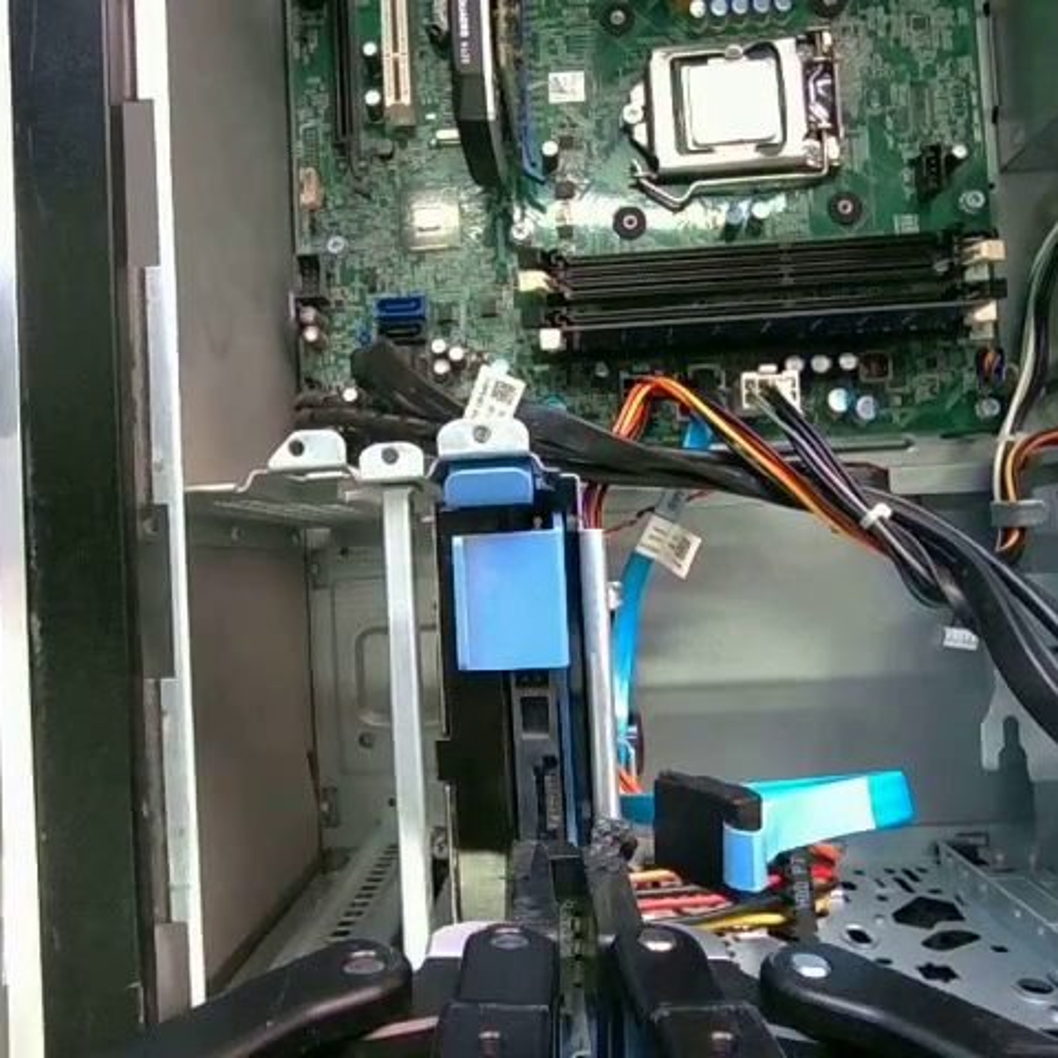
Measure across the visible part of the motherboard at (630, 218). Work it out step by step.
Physical size ≈ 24.4 cm
Edge pixels: (296, 218), (990, 218)
Size in the image = 990 - 296 = 694 px
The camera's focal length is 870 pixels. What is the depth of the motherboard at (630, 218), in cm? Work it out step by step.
Depth = focal length × physical size / size in the image = 870 × 24.4 / 694 = 30.6 cm
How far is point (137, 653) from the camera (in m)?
0.155
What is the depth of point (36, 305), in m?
0.155
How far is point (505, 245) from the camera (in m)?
0.309
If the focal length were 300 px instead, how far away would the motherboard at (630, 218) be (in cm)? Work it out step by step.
Depth = focal length × physical size / size in the image = 300 × 24.4 / 694 = 10.5 cm
